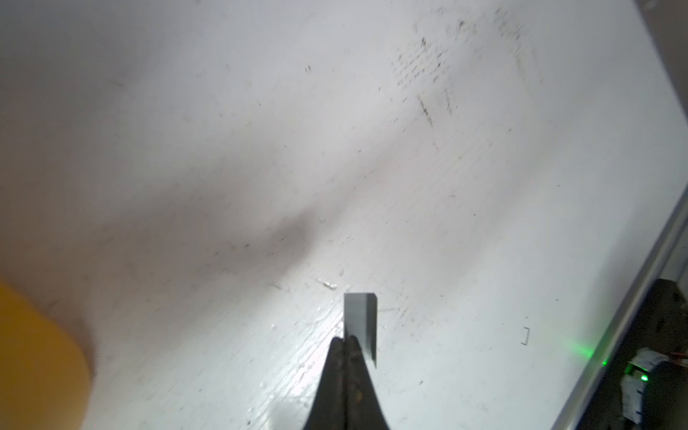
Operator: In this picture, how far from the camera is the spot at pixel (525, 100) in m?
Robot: 0.193
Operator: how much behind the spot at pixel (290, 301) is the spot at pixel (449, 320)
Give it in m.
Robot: 0.032
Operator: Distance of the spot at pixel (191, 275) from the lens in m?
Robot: 0.127
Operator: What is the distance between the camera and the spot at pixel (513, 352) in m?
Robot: 0.191
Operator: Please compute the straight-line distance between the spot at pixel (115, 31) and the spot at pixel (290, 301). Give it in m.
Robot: 0.156
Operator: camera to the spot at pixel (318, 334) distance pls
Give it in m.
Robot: 0.147
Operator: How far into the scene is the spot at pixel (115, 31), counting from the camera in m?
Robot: 0.118
